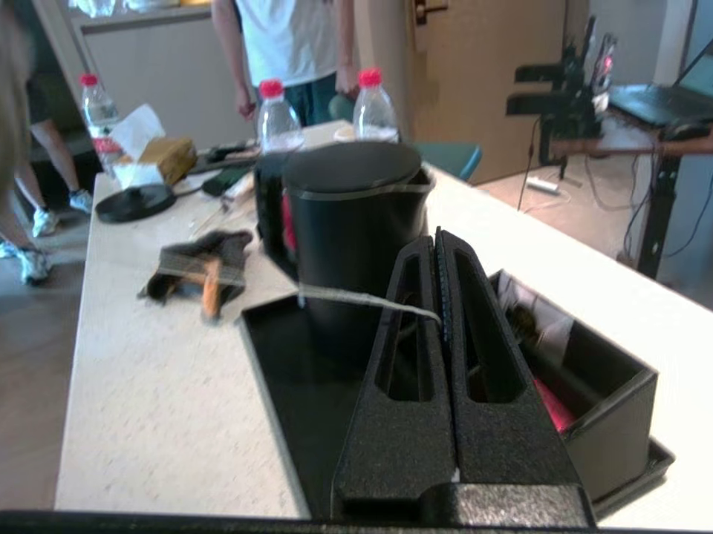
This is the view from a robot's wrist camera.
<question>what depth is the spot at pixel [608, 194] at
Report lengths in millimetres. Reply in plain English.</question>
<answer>Seen from the camera, the spot at pixel [608, 194] lies at a depth of 2356 mm.</answer>
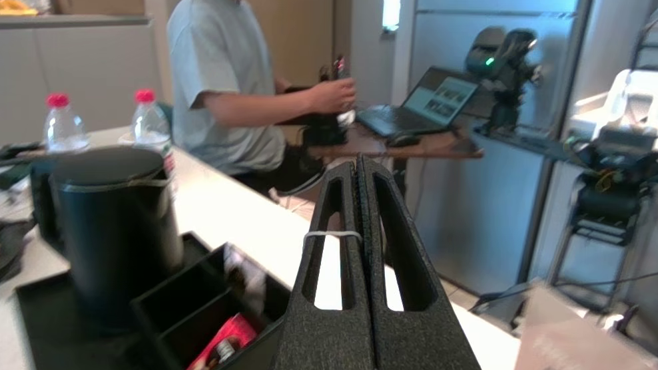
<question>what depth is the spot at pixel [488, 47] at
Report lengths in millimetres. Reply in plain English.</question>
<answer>Seen from the camera, the spot at pixel [488, 47] lies at a depth of 1033 mm.</answer>
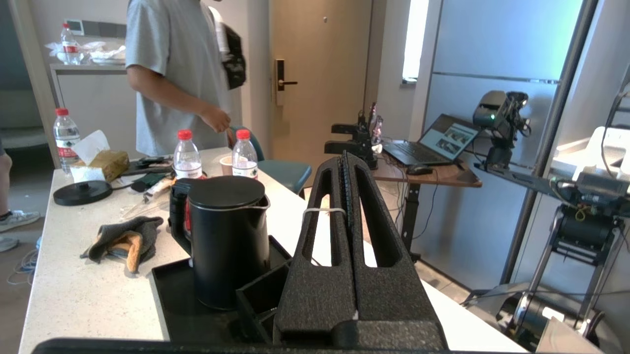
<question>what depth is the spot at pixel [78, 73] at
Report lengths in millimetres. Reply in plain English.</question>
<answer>Seen from the camera, the spot at pixel [78, 73] lies at a depth of 1747 mm.</answer>
